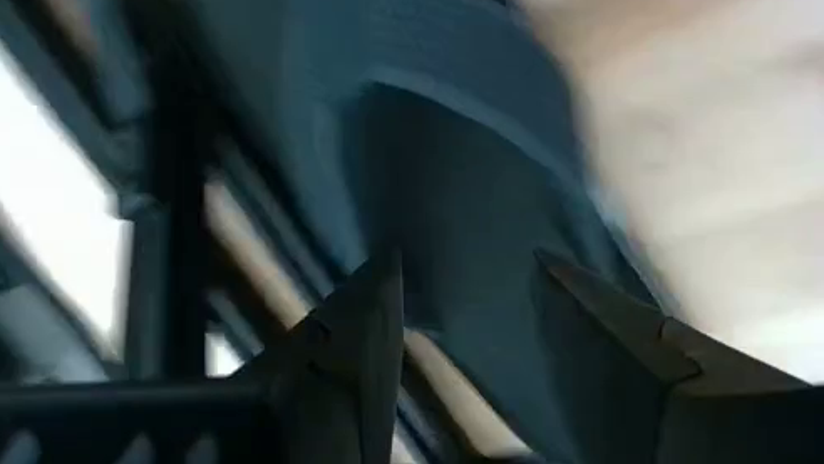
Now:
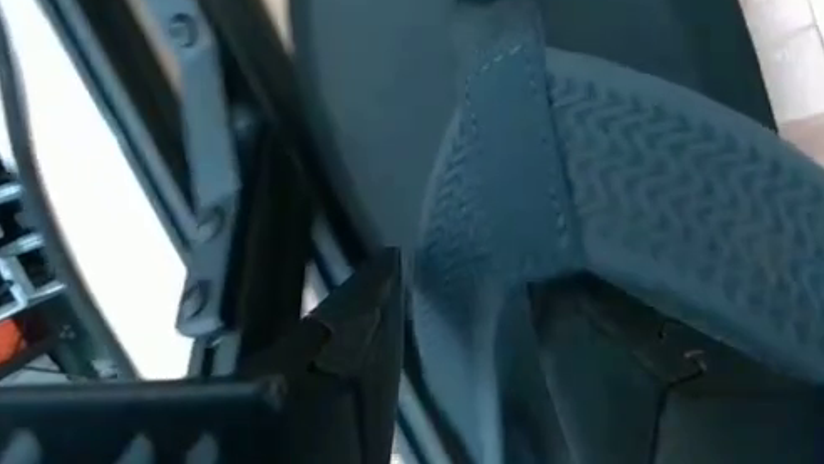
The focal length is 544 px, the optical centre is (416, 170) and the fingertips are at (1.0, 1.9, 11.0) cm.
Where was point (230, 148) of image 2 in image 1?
[141, 77]
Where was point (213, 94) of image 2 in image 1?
[120, 34]
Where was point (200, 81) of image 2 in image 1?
[107, 27]
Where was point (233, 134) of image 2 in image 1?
[142, 66]
